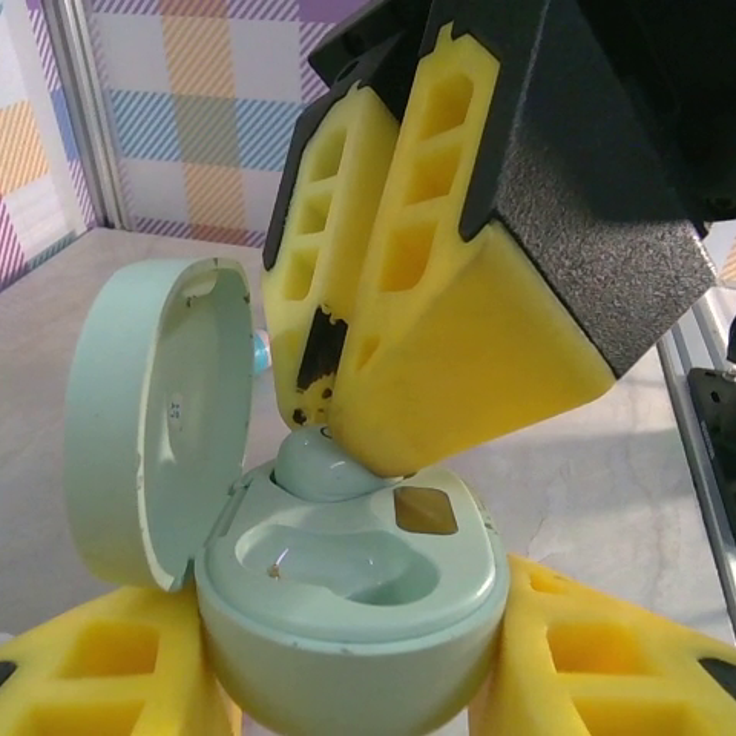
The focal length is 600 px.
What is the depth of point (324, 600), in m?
0.07
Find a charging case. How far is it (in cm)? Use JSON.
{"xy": [351, 614], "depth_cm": 7.1}
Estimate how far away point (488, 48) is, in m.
0.08
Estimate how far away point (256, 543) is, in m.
0.08
